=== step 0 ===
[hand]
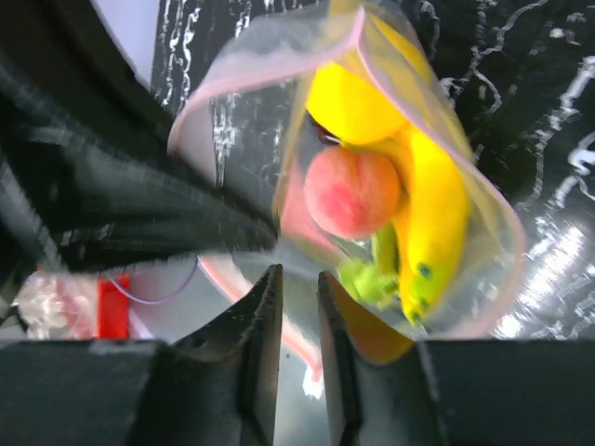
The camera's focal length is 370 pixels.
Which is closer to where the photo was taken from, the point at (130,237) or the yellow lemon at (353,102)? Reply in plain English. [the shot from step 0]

Should be the point at (130,237).

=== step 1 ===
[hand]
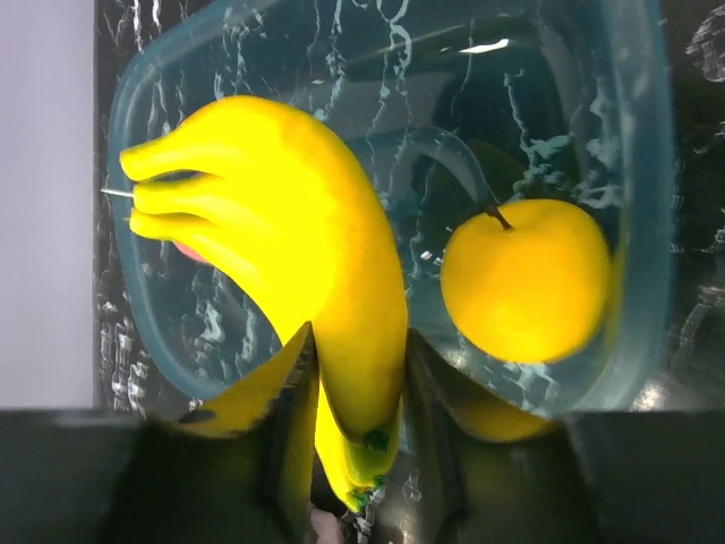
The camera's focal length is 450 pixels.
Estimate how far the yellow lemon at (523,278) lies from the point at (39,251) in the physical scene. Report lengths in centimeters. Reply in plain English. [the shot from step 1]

61.0 cm

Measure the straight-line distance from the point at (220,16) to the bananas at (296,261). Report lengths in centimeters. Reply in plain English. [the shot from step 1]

That's roughly 31.8 cm.

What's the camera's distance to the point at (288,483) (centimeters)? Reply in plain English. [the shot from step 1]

Depth: 9.2 cm.

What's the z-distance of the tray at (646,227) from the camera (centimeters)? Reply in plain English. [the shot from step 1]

Close to 20.7 cm.

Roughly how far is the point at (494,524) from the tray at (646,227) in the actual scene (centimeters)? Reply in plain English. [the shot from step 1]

About 19.4 cm.

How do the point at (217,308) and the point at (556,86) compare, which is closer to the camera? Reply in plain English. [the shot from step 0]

Going with the point at (556,86).

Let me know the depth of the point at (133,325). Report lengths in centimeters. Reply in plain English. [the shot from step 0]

Around 90.8 cm.

